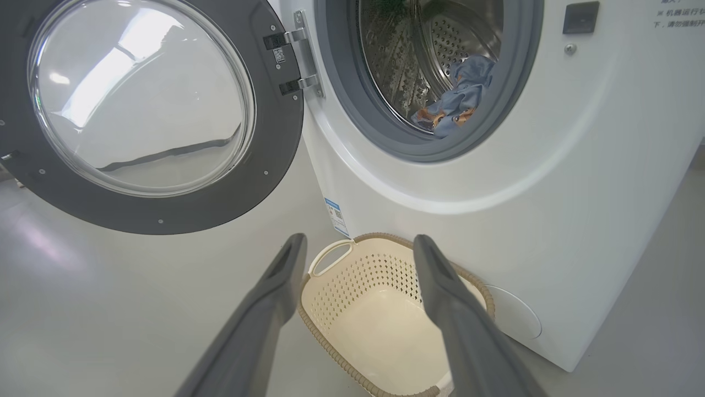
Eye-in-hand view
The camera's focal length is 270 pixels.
Is point x=365, y=262 at a shallower depth than point x=591, y=194? Reply YES or NO.

NO

The door located at x=275, y=137 is how far from point x=133, y=296 in centimetres?

67.1 cm

Which is nearer to us in this shot, point x=464, y=193 or the door located at x=275, y=137?

point x=464, y=193

How far away does point x=133, y=296 sit from the point where this was shot in centimetres?

77.3 cm

